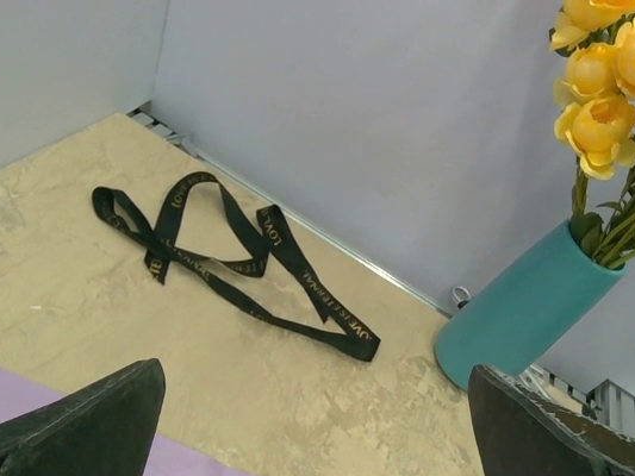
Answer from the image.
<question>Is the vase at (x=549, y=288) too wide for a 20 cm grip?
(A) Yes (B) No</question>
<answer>B</answer>
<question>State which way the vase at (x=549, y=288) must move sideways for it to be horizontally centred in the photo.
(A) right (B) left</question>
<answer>B</answer>
